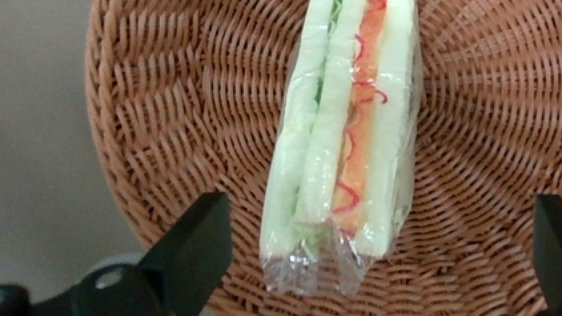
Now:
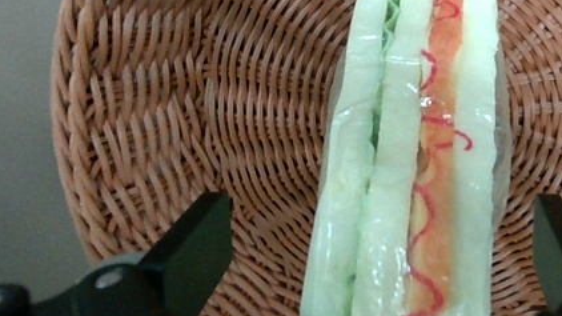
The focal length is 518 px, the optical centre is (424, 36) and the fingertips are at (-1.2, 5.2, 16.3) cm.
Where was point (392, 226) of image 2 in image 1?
[326, 153]
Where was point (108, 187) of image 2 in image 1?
[130, 149]
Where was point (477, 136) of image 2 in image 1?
[391, 93]
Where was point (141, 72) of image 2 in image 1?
[152, 61]
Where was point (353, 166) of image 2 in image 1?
[300, 114]
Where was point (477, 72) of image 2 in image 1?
[394, 49]
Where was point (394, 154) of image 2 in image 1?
[331, 106]
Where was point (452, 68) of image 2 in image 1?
[375, 46]
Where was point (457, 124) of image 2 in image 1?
[377, 86]
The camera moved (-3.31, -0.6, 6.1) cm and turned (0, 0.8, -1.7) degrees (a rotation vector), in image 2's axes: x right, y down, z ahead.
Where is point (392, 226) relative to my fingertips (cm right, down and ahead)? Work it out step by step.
Same point in image 1: (326, 153)
Lens distortion: small
With the camera's turn undone = (326, 153) rotated by (0, -0.8, 1.7) degrees = (315, 150)
Shift in x = 315 - 392 = -77 px
Pixels from centre = 315 - 424 = -109 px
Depth = (focal length × move right - pixels from centre × move ahead) / shift = (518 × (-3.31) - (-109) × 6.1) / (-77) = (-1714.58 - (-664.9)) / (-77) = -1049.68 / (-77) = 13.6 cm
Right of the camera = (x - centre x) × depth / focal length = (392 - 424) × 13.6 / 518 = -0.8 cm
Down from the camera = (y - centre y) × depth / focal length = (226 - 36) × 13.6 / 518 = 5.0 cm
Offset = (right, down, depth) - fingertips = (-0.8, 5.0, 13.6) - (-1.2, 5.2, 16.3) = (0.4, -0.2, -2.7) cm
Would the fingertips close on that exact spot? maybe
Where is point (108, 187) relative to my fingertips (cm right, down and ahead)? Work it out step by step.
Same point in image 1: (130, 149)
Lens distortion: small
With the camera's turn undone = (130, 149) rotated by (0, -0.8, 1.7) degrees = (117, 141)
Shift in y = 141 - 187 = -46 px
Pixels from centre = 141 - 36 = 105 px
Depth = (focal length × move down - pixels from centre × move ahead) / shift = (518 × (-0.6) - 105 × 6.1) / (-46) = (-310.8 - 640.5) / (-46) = -951.3 / (-46) = 20.7 cm
Right of the camera = (x - centre x) × depth / focal length = (108 - 424) × 20.7 / 518 = -12.6 cm
Down from the camera = (y - centre y) × depth / focal length = (187 - 36) × 20.7 / 518 = 6.0 cm
Offset = (right, down, depth) - fingertips = (-12.6, 6.0, 20.7) - (-1.2, 5.2, 16.3) = (-11.4, 0.8, 4.4) cm
Would the fingertips close on that exact spot? no
